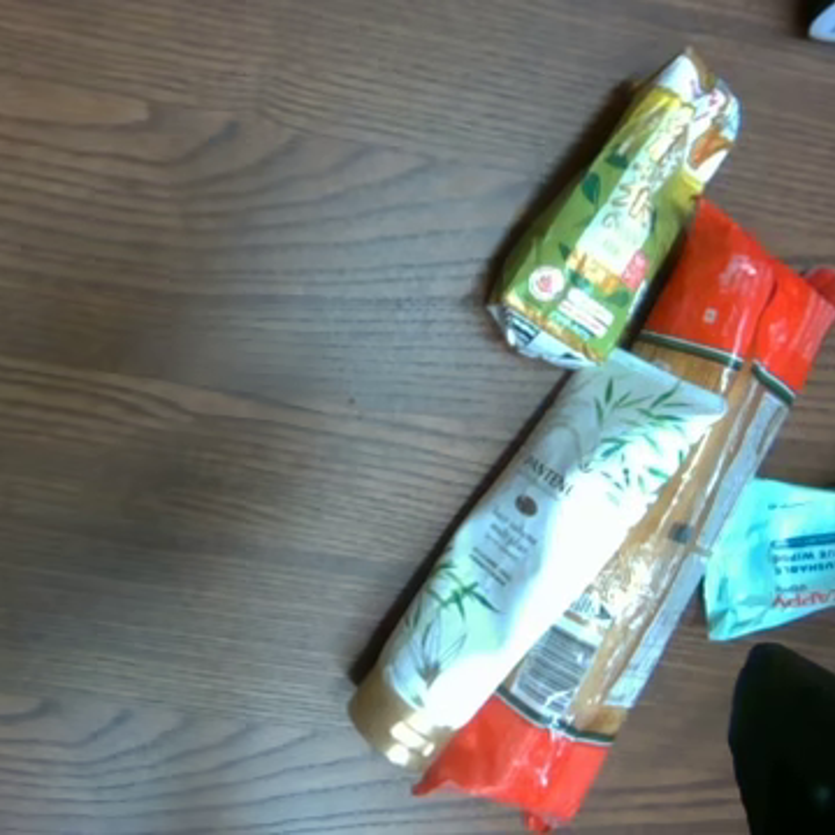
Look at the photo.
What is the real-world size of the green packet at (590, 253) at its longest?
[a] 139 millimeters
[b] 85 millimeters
a
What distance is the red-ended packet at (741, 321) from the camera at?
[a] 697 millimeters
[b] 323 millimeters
b
